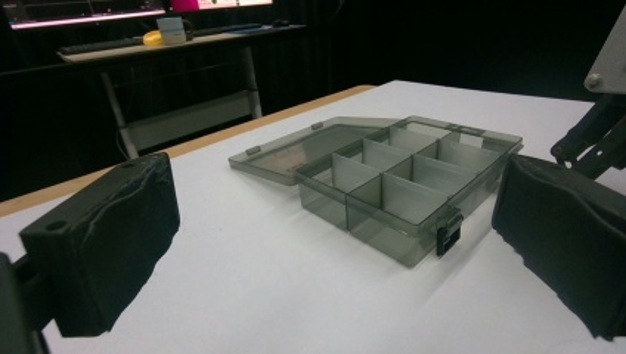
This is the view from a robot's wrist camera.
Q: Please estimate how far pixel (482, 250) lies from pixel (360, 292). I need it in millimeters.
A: Around 104 mm.
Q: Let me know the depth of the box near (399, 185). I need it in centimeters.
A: Around 27 cm.
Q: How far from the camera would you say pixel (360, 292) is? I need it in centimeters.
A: Around 22 cm.
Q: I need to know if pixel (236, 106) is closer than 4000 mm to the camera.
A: Yes.
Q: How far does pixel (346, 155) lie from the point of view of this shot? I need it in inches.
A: Around 14 in.
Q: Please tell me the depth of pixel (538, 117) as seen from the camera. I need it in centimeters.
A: Around 50 cm.
